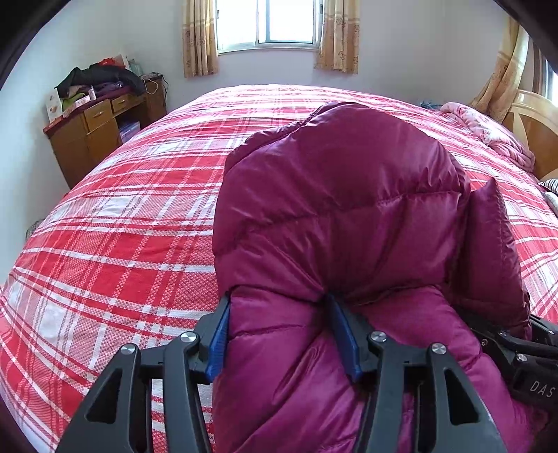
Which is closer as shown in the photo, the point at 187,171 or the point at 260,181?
the point at 260,181

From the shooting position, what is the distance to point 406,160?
0.101m

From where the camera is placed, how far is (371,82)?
4.852 feet

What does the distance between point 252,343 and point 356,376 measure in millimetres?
48

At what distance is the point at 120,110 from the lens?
3.508ft

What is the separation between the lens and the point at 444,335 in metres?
0.077

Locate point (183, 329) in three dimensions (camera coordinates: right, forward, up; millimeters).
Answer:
(-66, 126, -60)

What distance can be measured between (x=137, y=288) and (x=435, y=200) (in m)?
0.223

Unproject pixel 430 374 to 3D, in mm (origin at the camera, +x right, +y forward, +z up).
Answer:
(52, 50, -46)

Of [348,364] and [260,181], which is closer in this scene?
[348,364]

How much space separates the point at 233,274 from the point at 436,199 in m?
0.125

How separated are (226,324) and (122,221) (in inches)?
7.67

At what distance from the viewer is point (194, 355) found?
7.0 cm

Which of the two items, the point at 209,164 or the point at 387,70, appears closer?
the point at 209,164

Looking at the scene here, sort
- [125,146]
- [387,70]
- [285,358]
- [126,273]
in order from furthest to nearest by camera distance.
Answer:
[387,70], [125,146], [126,273], [285,358]

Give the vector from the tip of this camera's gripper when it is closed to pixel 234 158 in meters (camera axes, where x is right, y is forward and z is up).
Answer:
(-0.030, 0.000, 0.089)

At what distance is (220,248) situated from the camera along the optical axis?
120 mm

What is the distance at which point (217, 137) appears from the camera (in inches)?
13.71

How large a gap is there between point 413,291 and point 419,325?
0.025 metres

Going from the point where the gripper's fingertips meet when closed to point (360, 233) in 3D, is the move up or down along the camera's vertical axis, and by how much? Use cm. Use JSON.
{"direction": "up", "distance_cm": 3.9}

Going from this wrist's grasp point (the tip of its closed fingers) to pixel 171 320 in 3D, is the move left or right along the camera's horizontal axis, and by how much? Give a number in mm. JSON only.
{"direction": "left", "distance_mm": 76}

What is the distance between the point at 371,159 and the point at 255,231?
0.240 ft

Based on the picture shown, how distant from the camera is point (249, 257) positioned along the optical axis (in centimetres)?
11.0

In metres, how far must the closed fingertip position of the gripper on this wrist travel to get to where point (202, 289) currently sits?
0.061

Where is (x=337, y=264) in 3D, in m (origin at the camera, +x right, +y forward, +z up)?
(0.030, 0.113, -0.013)

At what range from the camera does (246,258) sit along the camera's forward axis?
0.110 meters

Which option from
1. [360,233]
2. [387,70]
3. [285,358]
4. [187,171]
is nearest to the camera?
[285,358]
